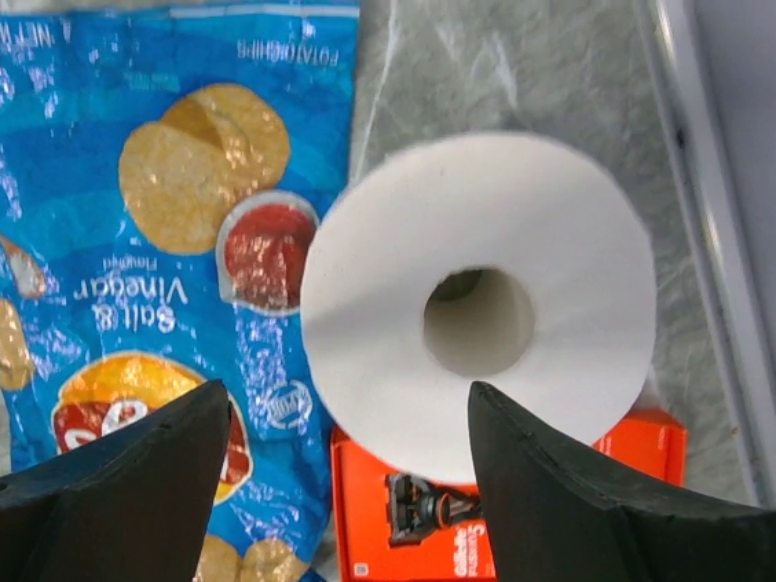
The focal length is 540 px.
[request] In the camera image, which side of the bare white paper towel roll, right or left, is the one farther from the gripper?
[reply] right
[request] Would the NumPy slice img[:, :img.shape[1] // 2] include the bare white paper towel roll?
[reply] no
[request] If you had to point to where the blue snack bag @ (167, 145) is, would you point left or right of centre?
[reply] left
